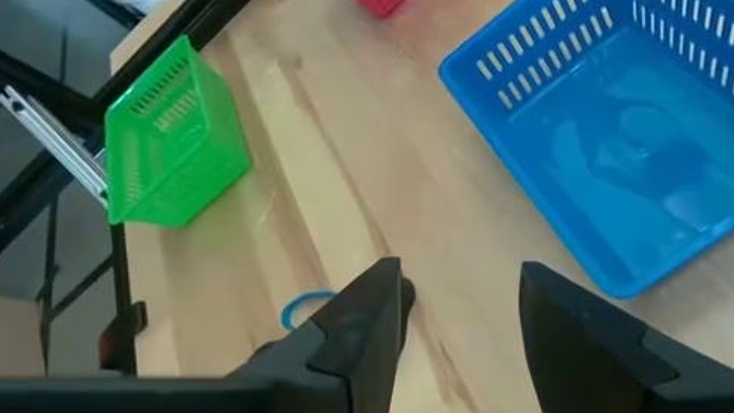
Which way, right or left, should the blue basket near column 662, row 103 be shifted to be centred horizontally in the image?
Left.
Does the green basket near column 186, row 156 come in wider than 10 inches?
No.
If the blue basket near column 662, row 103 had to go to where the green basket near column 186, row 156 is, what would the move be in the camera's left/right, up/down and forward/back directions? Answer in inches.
Left by 11.7 inches, then down by 0.7 inches, then forward by 4.5 inches.
